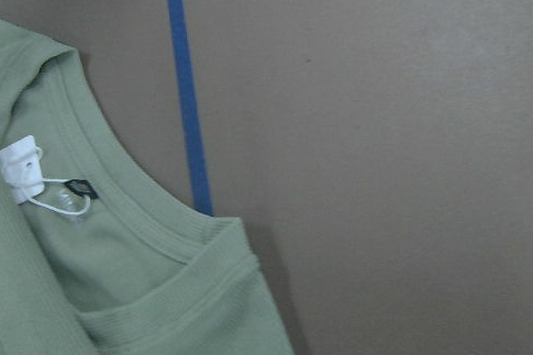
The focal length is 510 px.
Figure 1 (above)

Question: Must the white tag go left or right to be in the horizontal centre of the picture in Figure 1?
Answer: right

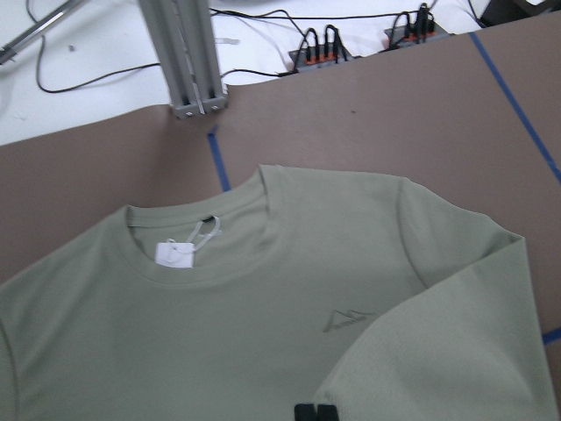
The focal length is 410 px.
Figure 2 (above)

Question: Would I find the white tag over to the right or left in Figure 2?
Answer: left

